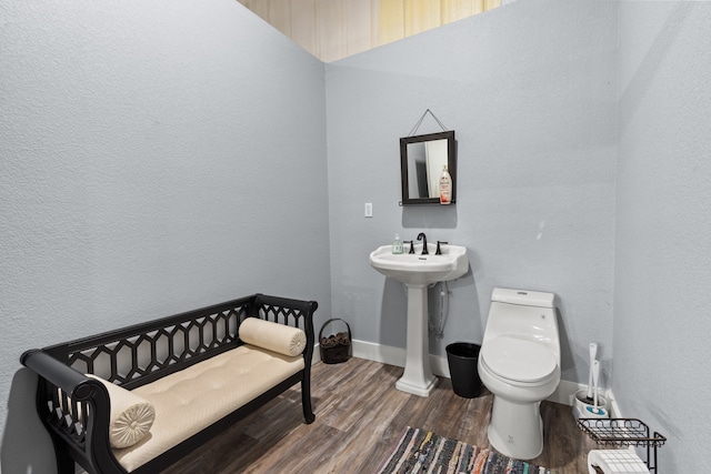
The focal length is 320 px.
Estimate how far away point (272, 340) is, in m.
1.836
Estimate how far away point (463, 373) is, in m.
2.115
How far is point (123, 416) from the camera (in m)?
1.100
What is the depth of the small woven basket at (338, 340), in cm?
267.2
